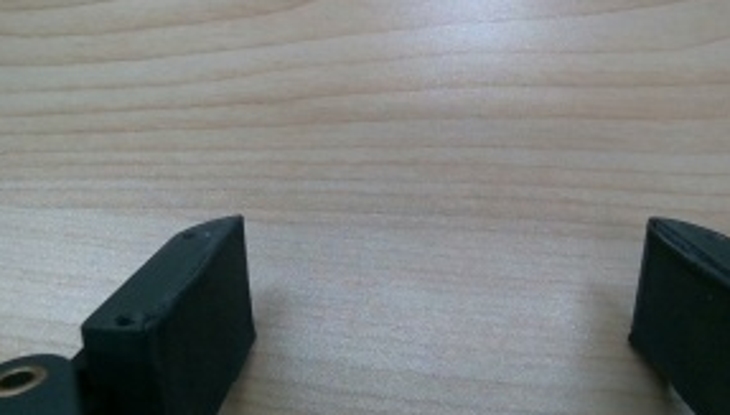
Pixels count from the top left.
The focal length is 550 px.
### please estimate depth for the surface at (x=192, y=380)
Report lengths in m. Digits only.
0.071

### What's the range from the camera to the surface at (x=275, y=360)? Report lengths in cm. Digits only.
10.3

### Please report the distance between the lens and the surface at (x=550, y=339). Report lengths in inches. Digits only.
4.0

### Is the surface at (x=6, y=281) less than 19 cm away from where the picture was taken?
yes

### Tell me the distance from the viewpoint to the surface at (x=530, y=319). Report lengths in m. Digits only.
0.104

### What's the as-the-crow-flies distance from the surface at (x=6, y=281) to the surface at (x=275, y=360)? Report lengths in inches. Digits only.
2.3

